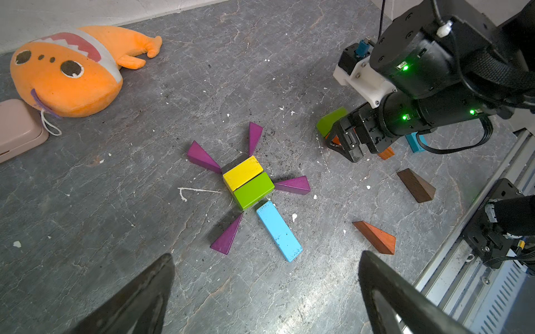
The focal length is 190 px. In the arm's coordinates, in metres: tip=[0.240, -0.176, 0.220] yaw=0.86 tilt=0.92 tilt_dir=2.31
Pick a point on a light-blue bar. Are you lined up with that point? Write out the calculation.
Light-blue bar: at (279, 230)
Spot straight below the gripper: (245, 258)
Error right in the image: about 0.049 m
Error up in the image: about 0.037 m
Image right, in the arm's axes = (cos(yaw), sin(yaw)) = (cos(0.86), sin(0.86)) = (0.652, 0.758)
Image up, in the arm's axes = (-sin(yaw), cos(yaw)) = (-0.758, 0.652)
Move = error right * image right + error up * image up = 0.049 * (0.652, 0.758) + 0.037 * (-0.758, 0.652) = (0.004, 0.061) m
Goal = tip + move = (0.240, -0.176) + (0.004, 0.061) = (0.244, -0.115) m
Length of the move = sqrt(0.004^2 + 0.061^2) = 0.061 m
Lined up (within 0.02 m)? 0.061 >= 0.02, so no
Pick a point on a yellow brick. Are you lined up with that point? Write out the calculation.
Yellow brick: at (242, 171)
Spot straight below the gripper: (245, 258)
Error right in the image: about -0.012 m
Error up in the image: about 0.116 m
Image right, in the arm's axes = (cos(yaw), sin(yaw)) = (cos(0.86), sin(0.86)) = (0.652, 0.758)
Image up, in the arm's axes = (-sin(yaw), cos(yaw)) = (-0.758, 0.652)
Move = error right * image right + error up * image up = -0.012 * (0.652, 0.758) + 0.116 * (-0.758, 0.652) = (-0.096, 0.067) m
Goal = tip + move = (0.240, -0.176) + (-0.096, 0.067) = (0.144, -0.109) m
Length of the move = sqrt((-0.096)^2 + 0.067^2) = 0.117 m
Lined up (within 0.02 m)? 0.117 >= 0.02, so no
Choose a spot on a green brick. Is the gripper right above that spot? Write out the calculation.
Green brick: at (253, 189)
Spot straight below the gripper: (245, 258)
Error right in the image: about 0.006 m
Error up in the image: about 0.090 m
Image right, in the arm's axes = (cos(yaw), sin(yaw)) = (cos(0.86), sin(0.86)) = (0.652, 0.758)
Image up, in the arm's axes = (-sin(yaw), cos(yaw)) = (-0.758, 0.652)
Move = error right * image right + error up * image up = 0.006 * (0.652, 0.758) + 0.090 * (-0.758, 0.652) = (-0.064, 0.063) m
Goal = tip + move = (0.240, -0.176) + (-0.064, 0.063) = (0.176, -0.113) m
Length of the move = sqrt((-0.064)^2 + 0.063^2) = 0.090 m
Lined up (within 0.02 m)? 0.090 >= 0.02, so no
